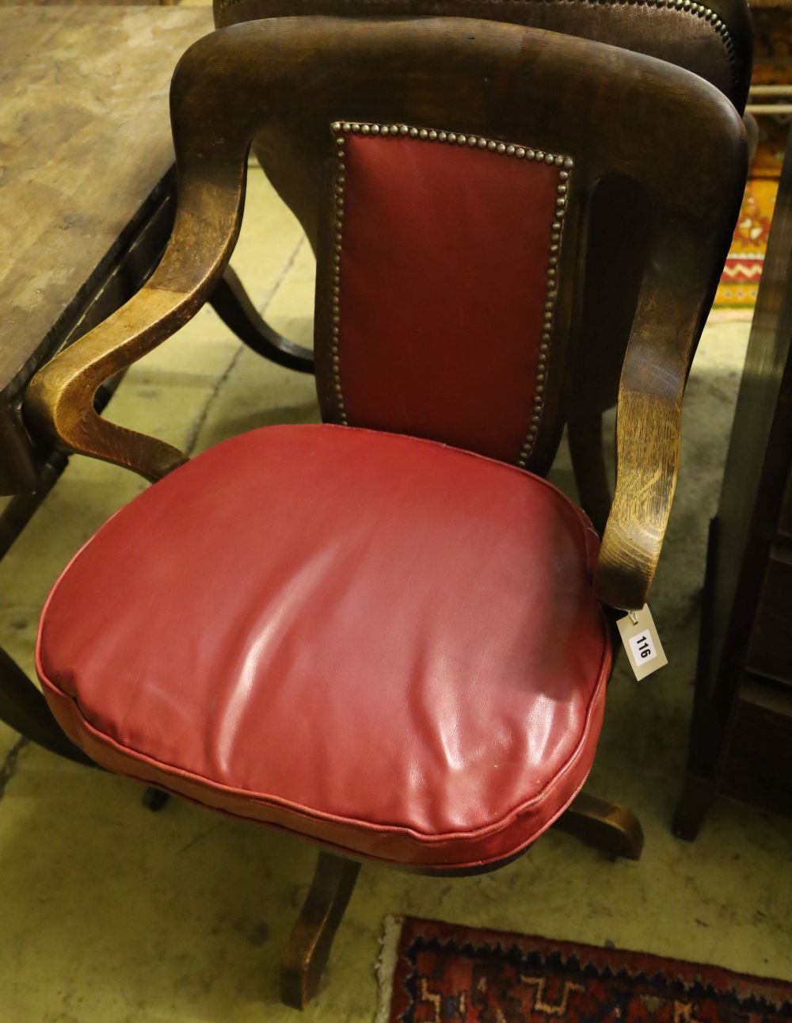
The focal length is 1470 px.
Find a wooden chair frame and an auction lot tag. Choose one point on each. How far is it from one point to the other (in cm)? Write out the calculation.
Wooden chair frame: pixel (482, 104), depth ≈ 125.8 cm
Auction lot tag: pixel (641, 643), depth ≈ 122.2 cm
Difference in the image plane ≈ 47.6 cm
Depth difference = 125.8 - 122.2 = 3.6 cm
Distance = √(difference in the image plane² + depth difference²) = √(47.6² + 3.6²) = 47.7 cm
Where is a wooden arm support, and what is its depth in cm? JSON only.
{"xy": [150, 305], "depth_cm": 134.7}
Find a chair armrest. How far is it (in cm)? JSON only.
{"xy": [655, 408], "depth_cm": 120.8}
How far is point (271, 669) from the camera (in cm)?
119.9
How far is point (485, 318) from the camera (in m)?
1.33
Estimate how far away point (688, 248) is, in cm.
122.9
